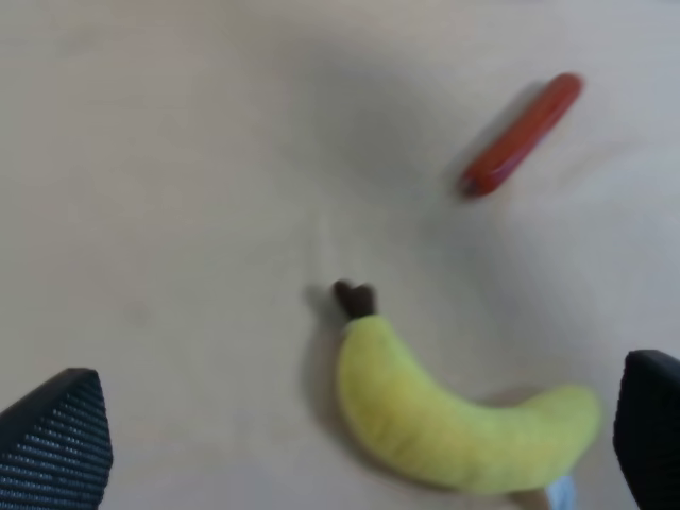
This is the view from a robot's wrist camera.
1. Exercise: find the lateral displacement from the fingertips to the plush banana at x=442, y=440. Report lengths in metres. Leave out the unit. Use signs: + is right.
0.050
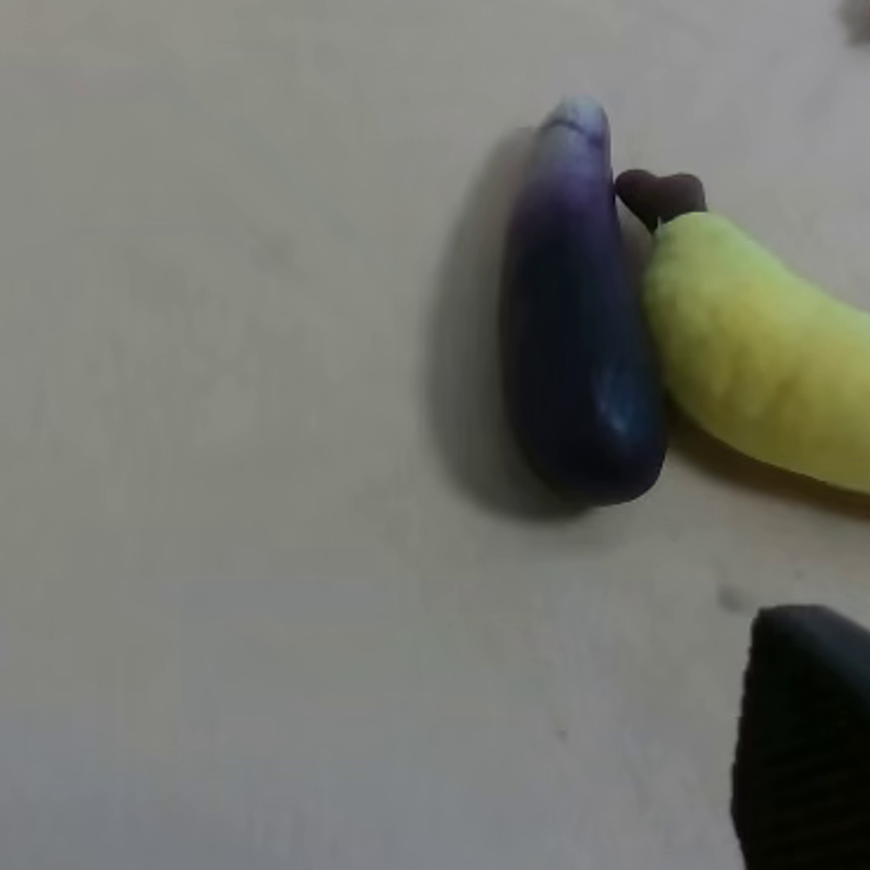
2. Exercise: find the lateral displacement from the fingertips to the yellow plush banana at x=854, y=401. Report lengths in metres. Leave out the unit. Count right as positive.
0.165
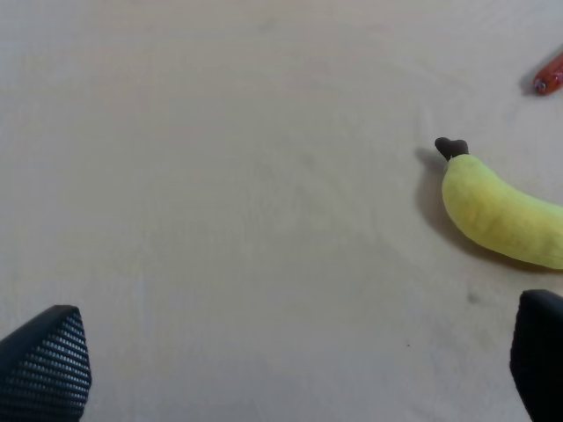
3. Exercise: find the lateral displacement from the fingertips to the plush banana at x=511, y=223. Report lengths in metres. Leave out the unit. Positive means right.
0.164
